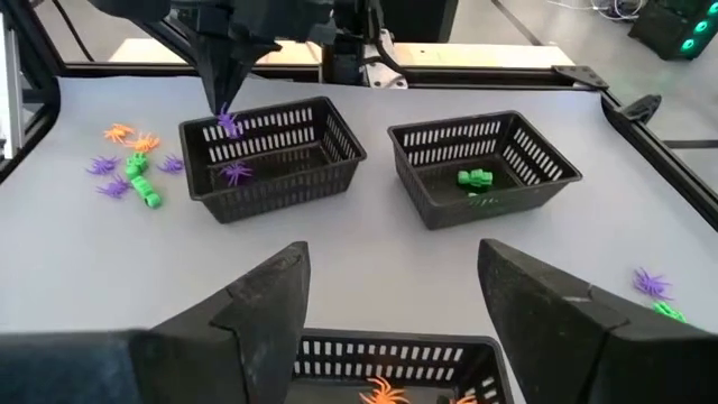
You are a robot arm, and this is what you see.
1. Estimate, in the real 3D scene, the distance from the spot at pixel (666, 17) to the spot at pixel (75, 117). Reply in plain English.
distance from the spot at pixel (666, 17) to the spot at pixel (75, 117) is roughly 136.8 inches
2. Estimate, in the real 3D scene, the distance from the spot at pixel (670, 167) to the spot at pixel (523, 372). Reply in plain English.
distance from the spot at pixel (670, 167) to the spot at pixel (523, 372) is roughly 18.2 inches
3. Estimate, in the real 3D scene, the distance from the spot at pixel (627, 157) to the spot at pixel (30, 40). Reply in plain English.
distance from the spot at pixel (627, 157) to the spot at pixel (30, 40) is roughly 27.6 inches
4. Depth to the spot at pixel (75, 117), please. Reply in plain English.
The range from the camera to the spot at pixel (75, 117) is 16.8 inches.
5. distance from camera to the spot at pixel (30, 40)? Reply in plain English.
Seen from the camera, the spot at pixel (30, 40) lies at a depth of 15.8 inches.
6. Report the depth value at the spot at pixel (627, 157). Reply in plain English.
The depth of the spot at pixel (627, 157) is 17.2 inches.
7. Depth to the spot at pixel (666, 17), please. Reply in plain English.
The distance between the lens and the spot at pixel (666, 17) is 99.5 inches.
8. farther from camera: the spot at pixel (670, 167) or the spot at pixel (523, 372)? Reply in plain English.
Between the spot at pixel (670, 167) and the spot at pixel (523, 372), the one lying at greater depth is the spot at pixel (670, 167).
